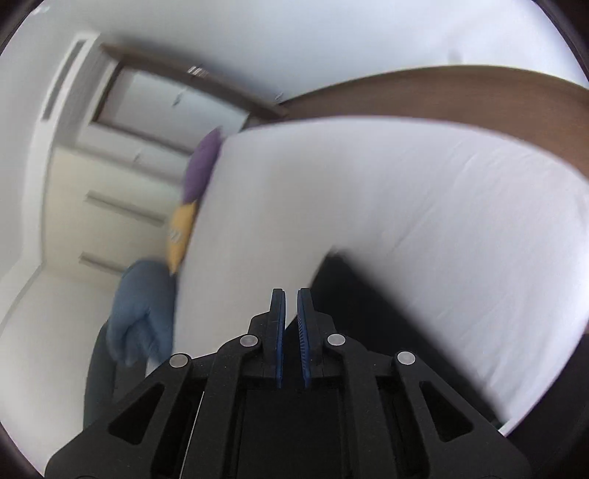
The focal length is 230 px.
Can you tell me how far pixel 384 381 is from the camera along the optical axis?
2.64 inches

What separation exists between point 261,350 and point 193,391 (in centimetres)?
3.2

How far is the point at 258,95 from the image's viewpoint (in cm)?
208.7

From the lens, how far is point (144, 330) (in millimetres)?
1005

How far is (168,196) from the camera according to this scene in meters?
2.458

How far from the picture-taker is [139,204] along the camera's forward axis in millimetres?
2304

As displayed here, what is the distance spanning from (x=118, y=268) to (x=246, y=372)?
130.09 inches

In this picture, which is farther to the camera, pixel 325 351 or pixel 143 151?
pixel 143 151

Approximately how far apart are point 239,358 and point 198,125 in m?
3.472

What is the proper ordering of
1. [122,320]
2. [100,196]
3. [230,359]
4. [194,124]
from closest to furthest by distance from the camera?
[230,359] → [122,320] → [100,196] → [194,124]

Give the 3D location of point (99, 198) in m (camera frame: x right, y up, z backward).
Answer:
(-2.265, 0.481, -2.009)

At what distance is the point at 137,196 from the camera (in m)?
2.261

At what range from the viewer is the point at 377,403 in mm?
49

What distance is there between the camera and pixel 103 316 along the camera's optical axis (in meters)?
2.050

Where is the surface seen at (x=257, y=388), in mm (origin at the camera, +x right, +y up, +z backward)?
(-11, -55, -70)

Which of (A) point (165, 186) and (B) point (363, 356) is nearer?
(B) point (363, 356)

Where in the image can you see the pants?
[353,294]
